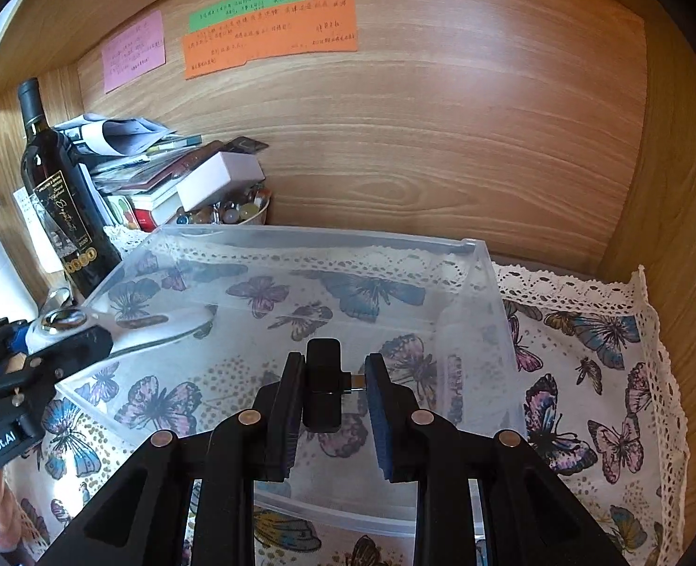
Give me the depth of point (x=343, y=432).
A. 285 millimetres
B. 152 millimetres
B. 152 millimetres
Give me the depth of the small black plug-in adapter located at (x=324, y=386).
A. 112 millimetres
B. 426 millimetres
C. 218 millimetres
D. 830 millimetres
A. 112 millimetres
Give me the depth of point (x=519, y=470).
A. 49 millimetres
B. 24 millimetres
A. 49 millimetres
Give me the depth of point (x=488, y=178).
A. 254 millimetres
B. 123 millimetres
A. 254 millimetres
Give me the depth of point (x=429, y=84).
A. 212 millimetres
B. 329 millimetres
A. 212 millimetres
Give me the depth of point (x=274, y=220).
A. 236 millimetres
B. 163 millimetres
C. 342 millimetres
C. 342 millimetres
